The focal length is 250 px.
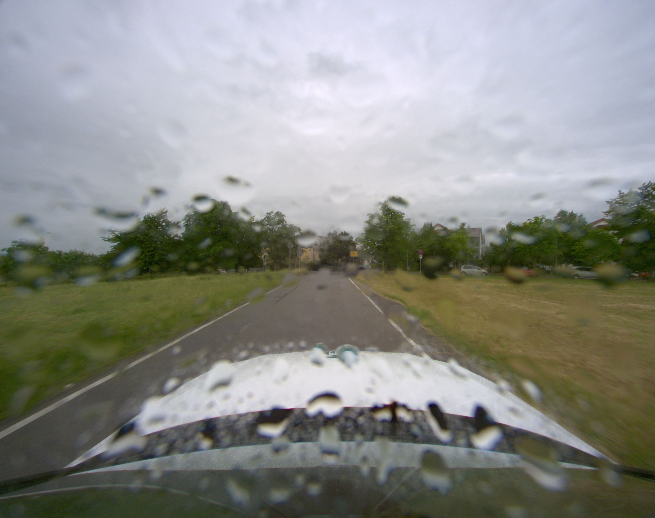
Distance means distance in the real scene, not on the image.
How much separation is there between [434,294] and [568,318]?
15.5 ft

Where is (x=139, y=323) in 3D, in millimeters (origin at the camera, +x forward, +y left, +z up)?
(5528, 4355, -1464)

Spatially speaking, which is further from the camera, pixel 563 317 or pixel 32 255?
pixel 32 255

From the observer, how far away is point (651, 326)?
5.37m

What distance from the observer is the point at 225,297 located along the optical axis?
30.7ft

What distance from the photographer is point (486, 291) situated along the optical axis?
11446 millimetres

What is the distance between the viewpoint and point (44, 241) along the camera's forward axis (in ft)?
117

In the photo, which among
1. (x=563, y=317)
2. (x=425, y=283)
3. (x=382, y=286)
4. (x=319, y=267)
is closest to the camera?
(x=563, y=317)

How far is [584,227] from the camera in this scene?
117ft

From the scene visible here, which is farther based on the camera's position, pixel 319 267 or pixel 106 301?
pixel 319 267

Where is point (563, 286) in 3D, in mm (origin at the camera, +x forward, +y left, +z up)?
(15456, -14581, -1803)

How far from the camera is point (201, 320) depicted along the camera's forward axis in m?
6.75

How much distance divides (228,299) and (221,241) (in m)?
30.7

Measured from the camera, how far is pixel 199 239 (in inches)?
1253

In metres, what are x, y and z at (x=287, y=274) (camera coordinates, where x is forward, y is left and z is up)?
(19.05, 3.43, -1.30)

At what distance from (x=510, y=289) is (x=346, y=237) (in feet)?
140

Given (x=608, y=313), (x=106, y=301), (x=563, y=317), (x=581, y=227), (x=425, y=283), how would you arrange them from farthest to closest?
1. (x=581, y=227)
2. (x=425, y=283)
3. (x=106, y=301)
4. (x=608, y=313)
5. (x=563, y=317)

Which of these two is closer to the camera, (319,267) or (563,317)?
(563,317)

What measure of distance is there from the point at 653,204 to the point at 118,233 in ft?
187

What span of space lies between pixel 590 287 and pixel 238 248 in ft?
130

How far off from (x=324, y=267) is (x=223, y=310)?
139 ft

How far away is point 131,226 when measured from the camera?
27.9m

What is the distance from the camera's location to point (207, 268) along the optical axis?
38.3m
